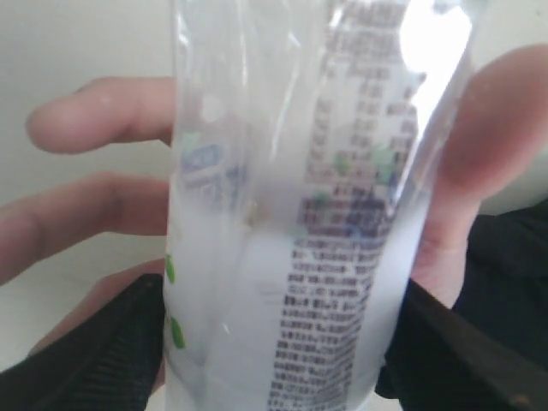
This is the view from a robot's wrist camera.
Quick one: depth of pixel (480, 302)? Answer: 9.4 in
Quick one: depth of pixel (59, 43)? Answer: 6.9 in
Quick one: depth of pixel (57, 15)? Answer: 6.9 in
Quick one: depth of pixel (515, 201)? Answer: 9.9 in
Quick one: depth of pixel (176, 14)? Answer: 7.3 in
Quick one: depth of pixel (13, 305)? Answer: 7.2 in
